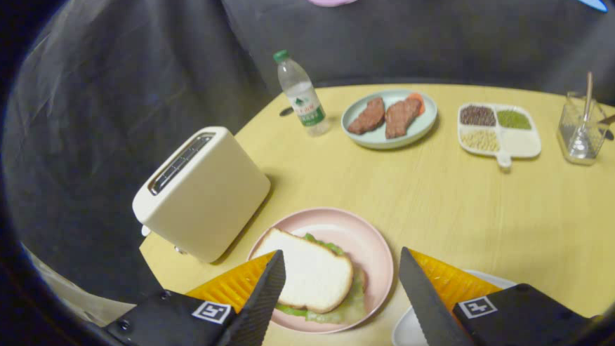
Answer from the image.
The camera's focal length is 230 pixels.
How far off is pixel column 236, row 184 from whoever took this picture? 37.3 centimeters
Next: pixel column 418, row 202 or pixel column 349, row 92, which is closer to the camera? Pixel column 418, row 202
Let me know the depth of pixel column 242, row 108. 91.2 centimeters
